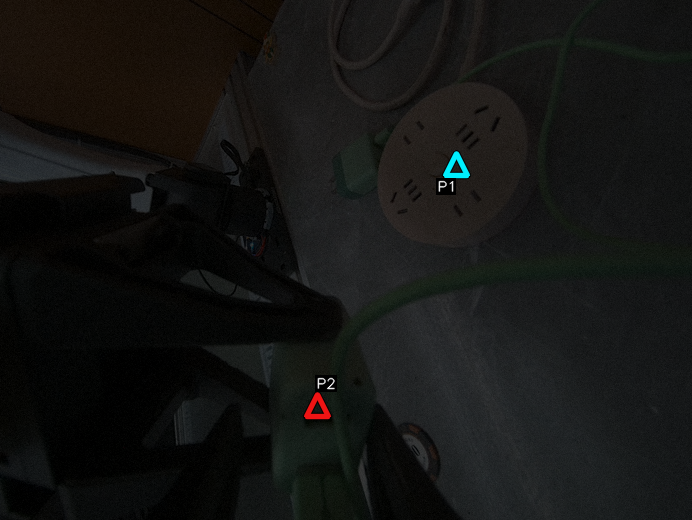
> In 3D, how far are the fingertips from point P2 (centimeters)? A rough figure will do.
3 centimetres, roughly.
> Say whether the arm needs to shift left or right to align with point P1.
Right.
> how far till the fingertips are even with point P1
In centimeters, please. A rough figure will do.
Estimated 13 centimetres.
